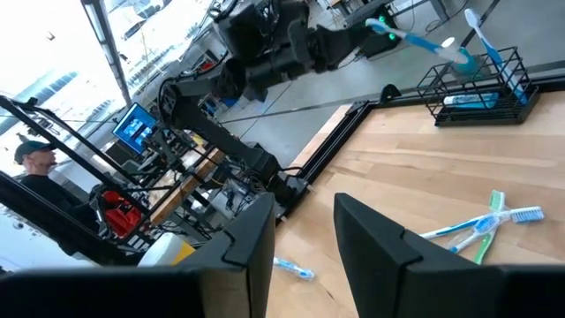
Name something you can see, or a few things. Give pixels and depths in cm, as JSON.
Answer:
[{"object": "rack", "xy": [524, 107], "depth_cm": 46.4}]

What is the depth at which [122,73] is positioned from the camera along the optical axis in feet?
15.26

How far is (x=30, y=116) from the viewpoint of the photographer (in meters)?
1.70

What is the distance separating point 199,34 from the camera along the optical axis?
16.513 ft

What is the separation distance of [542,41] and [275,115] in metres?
3.54

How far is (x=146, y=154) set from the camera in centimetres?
344.1

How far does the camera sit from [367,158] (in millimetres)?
692

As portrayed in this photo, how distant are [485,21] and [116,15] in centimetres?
495.1

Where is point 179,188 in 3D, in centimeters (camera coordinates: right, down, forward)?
(-66.0, 20.7, 186.3)

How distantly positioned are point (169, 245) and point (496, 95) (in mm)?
680

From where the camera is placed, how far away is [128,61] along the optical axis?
470.5cm

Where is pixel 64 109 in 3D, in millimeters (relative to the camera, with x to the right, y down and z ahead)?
(-3368, -729, 4421)

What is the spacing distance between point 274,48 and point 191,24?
17.124 feet

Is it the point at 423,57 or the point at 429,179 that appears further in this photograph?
the point at 423,57

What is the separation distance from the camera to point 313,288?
1.702 ft

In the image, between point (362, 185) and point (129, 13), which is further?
point (129, 13)

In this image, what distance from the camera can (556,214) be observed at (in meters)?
0.34

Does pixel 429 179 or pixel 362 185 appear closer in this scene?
pixel 429 179
